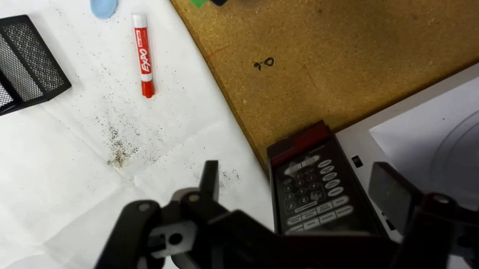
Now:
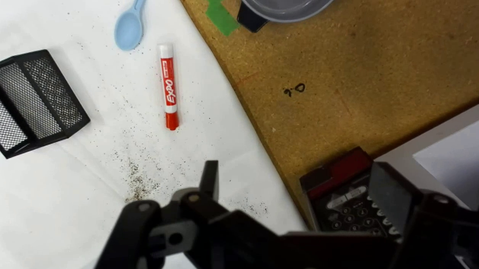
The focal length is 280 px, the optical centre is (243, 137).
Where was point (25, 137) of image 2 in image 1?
[11, 99]
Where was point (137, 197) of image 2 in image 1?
[118, 161]
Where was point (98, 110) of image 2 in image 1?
[78, 76]
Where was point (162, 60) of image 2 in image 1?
[136, 30]
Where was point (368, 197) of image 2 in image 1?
[319, 165]
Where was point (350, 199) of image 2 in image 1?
[304, 166]
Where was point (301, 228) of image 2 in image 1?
[268, 195]
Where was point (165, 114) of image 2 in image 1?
[141, 82]
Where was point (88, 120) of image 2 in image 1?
[69, 85]
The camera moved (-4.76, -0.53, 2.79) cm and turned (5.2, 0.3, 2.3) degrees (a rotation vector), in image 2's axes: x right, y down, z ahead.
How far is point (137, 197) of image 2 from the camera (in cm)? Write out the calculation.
In image 1: (118, 161)
Lens distortion: small
Without the rotation = (118, 161) rotated by (-5.2, -0.3, -2.3) degrees = (116, 192)
Parallax in x = 116 - 137 = -21 px
Pixels from centre = 116 - 243 = -127 px
Depth = (focal length · move right - pixels from centre · move ahead) / parallax = (280 · (-4.76) - (-127) · 2.79) / (-21) = (-1332.8 - (-354.33)) / (-21) = -978.47 / (-21) = 46.6 cm
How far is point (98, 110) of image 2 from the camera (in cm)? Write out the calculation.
In image 1: (78, 76)
Lens distortion: small
Without the rotation = (78, 76) rotated by (-5.2, -0.3, -2.3) degrees = (77, 109)
Parallax in x = 77 - 98 = -21 px
Pixels from centre = 77 - 243 = -166 px
Depth = (focal length · move right - pixels from centre · move ahead) / parallax = (280 · (-4.76) - (-166) · 2.79) / (-21) = (-1332.8 - (-463.14)) / (-21) = -869.66 / (-21) = 41.4 cm
